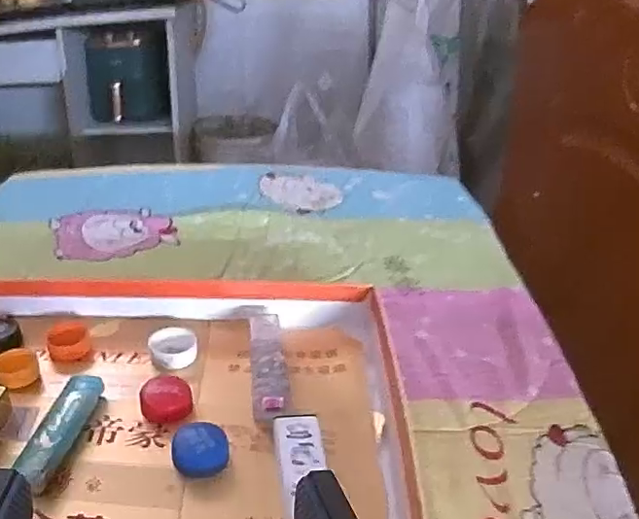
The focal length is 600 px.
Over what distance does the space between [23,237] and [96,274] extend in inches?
4.45

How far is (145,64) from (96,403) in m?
1.566

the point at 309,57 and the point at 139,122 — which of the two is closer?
the point at 139,122

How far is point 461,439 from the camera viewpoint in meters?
0.331

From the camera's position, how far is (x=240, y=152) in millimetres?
1842

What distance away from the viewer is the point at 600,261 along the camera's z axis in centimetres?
77.9

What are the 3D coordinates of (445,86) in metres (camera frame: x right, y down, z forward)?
(0.328, -0.428, 1.435)

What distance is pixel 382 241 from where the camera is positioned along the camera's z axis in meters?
0.539

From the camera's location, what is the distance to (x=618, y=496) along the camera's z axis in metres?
0.298

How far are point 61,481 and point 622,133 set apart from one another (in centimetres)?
75.2

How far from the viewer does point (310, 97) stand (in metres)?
1.378

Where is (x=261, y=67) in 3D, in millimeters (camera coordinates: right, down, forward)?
(-182, -682, 2057)

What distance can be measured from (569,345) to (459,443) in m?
0.616

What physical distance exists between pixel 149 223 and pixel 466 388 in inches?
12.88

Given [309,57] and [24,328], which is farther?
[309,57]

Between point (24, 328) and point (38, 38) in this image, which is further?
point (38, 38)

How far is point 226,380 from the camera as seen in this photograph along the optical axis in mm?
353

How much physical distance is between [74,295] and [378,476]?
0.784 feet

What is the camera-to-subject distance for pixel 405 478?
27.6 cm

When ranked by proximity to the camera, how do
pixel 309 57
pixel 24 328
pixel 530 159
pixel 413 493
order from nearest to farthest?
pixel 413 493, pixel 24 328, pixel 530 159, pixel 309 57

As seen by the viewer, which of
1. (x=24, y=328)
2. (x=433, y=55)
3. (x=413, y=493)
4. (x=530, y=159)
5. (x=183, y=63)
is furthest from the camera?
(x=183, y=63)

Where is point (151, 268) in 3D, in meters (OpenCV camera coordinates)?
(-0.135, 0.007, 0.472)

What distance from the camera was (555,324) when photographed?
91.5 cm
